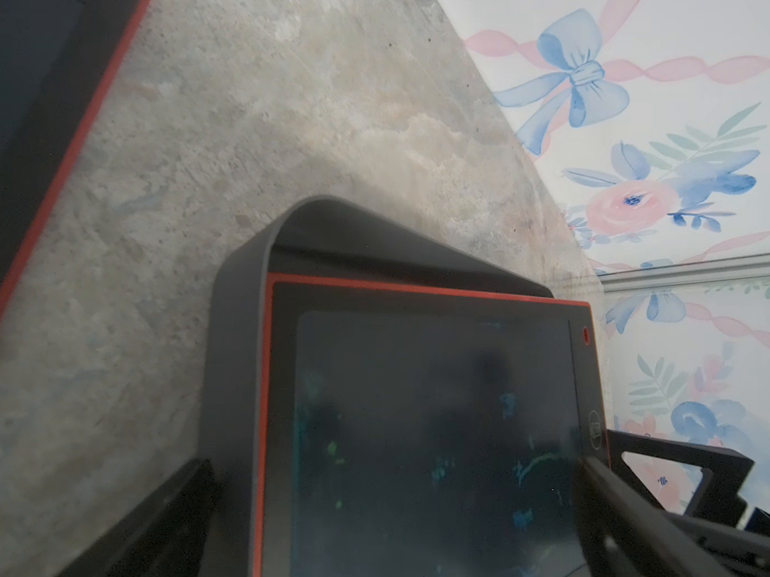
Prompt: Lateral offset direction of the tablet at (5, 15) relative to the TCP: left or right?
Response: From what I can see, left.

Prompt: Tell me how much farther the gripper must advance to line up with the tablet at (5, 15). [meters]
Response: 0.045 meters ahead.

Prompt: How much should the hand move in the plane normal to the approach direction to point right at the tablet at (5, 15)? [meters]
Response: You'd move 0.096 meters to the left and 0.098 meters up.

